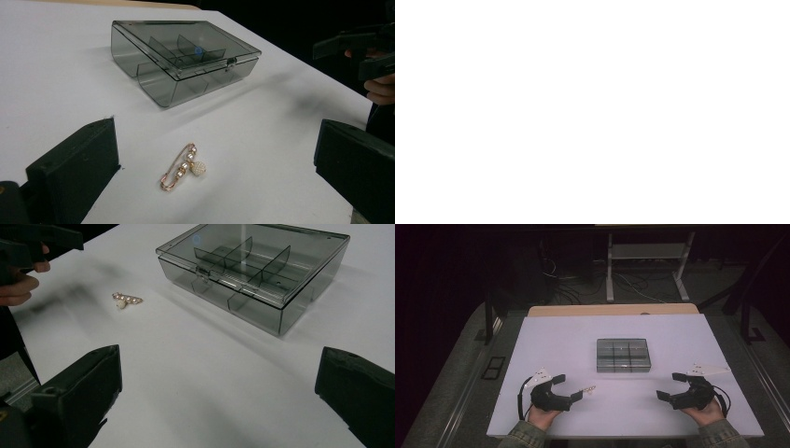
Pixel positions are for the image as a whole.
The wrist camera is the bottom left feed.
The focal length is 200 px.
How far is the surface at column 215, row 280 from where the picture was taken (centimeters)? Answer in a sentence.
Answer:
In this image, the depth of the surface at column 215, row 280 is roughly 21.4 cm.
Guess how far the pin near column 126, row 299 is from the lens. Answer in centimeters. Answer in a sentence.
Answer:
From the viewpoint of this photo, the pin near column 126, row 299 is 29.5 cm away.
Tell me the distance between the pin near column 126, row 299 and the surface at column 240, row 260. Answer in centimeters. Answer in a sentence.
Answer:
The pin near column 126, row 299 and the surface at column 240, row 260 sit about 17.4 cm from each other.
Can you tell me whether the surface at column 18, row 266 or the surface at column 240, row 260 is closer to the camera? Answer in a sentence.
Answer:
Of the surface at column 18, row 266 and the surface at column 240, row 260, the one in front from the camera's view is the surface at column 18, row 266.
Tell me how far into the scene the surface at column 318, row 314 sits, measured from the camera. Answer in centimeters. Answer in a sentence.
Answer:
The surface at column 318, row 314 sits 21.1 cm from the camera.
Depth to the surface at column 383, row 286, please. Answer in centimeters. Answer in a sentence.
Answer:
The image puts the surface at column 383, row 286 at a depth of 21.4 cm.
